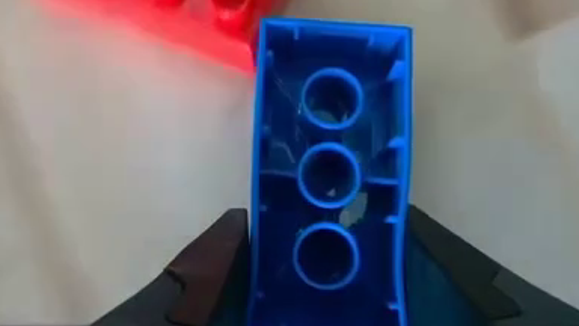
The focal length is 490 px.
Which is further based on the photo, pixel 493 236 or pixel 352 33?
pixel 493 236

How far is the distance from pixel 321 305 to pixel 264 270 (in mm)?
13

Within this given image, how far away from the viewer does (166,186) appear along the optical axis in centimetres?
11.7

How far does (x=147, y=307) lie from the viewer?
0.063 m

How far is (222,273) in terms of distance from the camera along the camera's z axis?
0.243ft

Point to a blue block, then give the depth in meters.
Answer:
(327, 177), 0.101 meters

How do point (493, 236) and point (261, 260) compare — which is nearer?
point (261, 260)

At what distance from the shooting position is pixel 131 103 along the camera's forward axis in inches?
4.71

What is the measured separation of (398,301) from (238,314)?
0.096ft

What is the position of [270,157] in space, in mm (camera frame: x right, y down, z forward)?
(-4, -1, 99)

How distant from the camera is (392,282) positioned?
93mm

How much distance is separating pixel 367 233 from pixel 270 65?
0.039 m

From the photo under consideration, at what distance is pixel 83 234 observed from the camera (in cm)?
11.5

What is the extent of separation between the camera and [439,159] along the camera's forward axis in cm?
11.9

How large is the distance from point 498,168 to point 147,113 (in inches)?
3.40

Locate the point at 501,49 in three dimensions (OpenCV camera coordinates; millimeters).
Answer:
(53, -29, 123)

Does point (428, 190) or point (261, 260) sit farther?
point (428, 190)

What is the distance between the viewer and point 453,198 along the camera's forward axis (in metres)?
0.118
